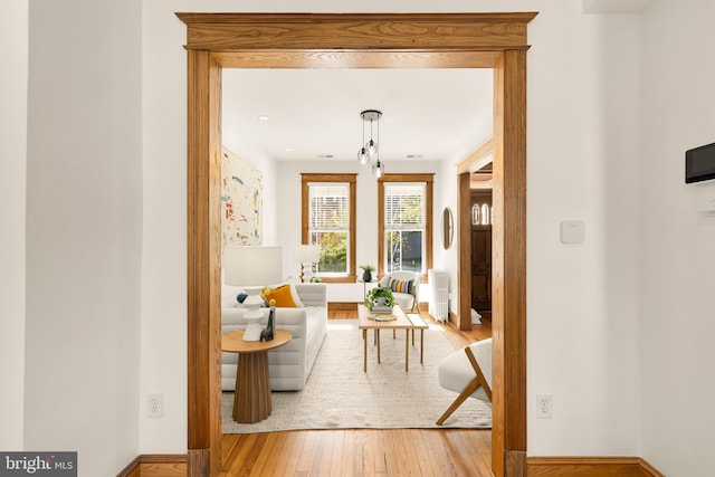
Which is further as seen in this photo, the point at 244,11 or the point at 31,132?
the point at 244,11

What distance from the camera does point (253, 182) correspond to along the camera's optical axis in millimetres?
5102

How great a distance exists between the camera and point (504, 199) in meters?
1.91

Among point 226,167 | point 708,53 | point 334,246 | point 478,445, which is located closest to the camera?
point 708,53

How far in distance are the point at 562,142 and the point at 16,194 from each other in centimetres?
239

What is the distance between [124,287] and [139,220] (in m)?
0.35

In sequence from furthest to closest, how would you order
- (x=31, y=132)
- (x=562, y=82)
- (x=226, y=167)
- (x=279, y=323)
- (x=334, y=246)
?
(x=334, y=246) → (x=226, y=167) → (x=279, y=323) → (x=562, y=82) → (x=31, y=132)

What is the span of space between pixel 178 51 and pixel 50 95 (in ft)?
2.48

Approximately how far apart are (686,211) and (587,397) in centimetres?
104

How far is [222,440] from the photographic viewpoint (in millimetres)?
2471

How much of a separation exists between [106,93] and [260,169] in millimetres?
3995

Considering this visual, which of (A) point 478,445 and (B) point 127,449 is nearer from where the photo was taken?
(B) point 127,449

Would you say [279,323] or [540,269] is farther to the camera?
[279,323]

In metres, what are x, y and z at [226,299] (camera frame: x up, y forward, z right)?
(-0.70, 4.18, -1.49)

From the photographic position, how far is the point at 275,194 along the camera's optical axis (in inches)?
263

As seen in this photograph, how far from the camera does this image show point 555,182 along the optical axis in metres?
1.95

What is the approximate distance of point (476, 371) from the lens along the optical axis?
7.98 ft

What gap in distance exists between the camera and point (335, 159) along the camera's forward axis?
22.0ft

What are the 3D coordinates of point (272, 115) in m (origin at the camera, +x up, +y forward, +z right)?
(1.41, 4.23, -0.98)

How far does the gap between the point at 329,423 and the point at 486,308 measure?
511 cm

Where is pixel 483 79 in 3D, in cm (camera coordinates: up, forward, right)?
(140, 324, 111)

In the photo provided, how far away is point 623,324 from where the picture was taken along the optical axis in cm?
196

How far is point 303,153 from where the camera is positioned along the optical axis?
20.3ft
